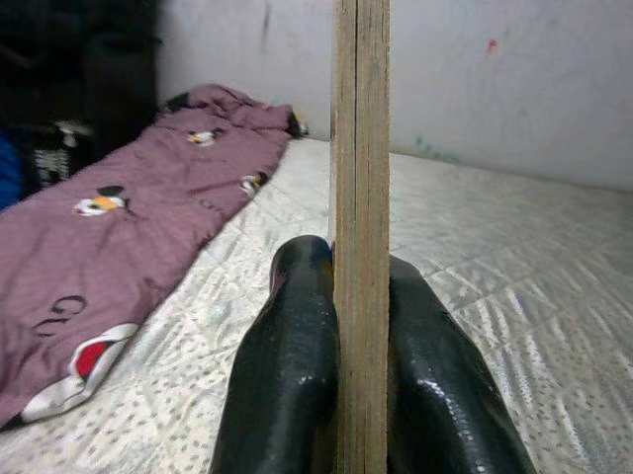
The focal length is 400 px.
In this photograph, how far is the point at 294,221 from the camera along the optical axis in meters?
0.91

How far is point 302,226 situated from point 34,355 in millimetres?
541

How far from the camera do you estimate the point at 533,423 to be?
522mm

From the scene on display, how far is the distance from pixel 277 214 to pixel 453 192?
57.3 centimetres

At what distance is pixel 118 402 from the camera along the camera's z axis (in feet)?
1.57

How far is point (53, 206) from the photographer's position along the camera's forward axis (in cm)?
82.3

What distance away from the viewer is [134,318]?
56.6 cm

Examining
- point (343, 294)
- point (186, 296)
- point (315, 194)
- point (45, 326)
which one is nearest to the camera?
point (343, 294)

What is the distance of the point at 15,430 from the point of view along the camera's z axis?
438mm

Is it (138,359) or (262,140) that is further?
(262,140)

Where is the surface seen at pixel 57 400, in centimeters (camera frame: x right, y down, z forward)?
(-29.7, 18.7, 45.6)

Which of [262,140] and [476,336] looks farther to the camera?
[262,140]

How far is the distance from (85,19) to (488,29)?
3.795ft

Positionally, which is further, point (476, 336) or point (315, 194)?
point (315, 194)

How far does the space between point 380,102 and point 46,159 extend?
1516mm

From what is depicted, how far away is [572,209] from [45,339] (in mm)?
1322

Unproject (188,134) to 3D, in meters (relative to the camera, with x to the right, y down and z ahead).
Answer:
(-0.398, -0.306, 1.217)

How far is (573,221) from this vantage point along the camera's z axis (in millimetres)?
1128

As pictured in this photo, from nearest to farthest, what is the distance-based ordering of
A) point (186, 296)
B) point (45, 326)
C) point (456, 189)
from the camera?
point (45, 326) < point (186, 296) < point (456, 189)

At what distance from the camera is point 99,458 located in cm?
42.1

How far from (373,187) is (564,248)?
3.534ft

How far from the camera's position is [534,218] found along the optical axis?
1.10 metres

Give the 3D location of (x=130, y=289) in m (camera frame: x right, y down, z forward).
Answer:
(-0.285, 0.081, 0.603)
